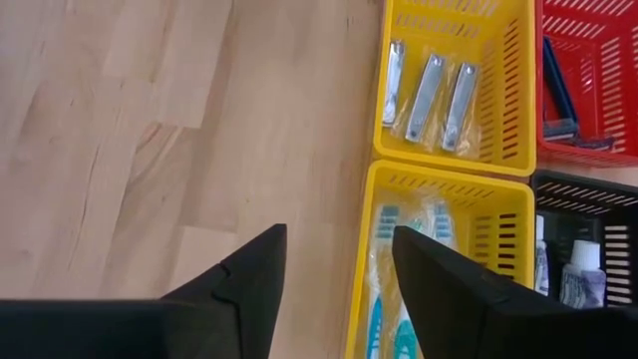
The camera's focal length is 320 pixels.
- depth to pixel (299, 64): 28.5 centimetres
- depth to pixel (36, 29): 27.4 centimetres
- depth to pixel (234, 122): 27.0 centimetres
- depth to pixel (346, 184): 26.6 centimetres
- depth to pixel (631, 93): 27.1 centimetres
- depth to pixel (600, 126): 28.8 centimetres
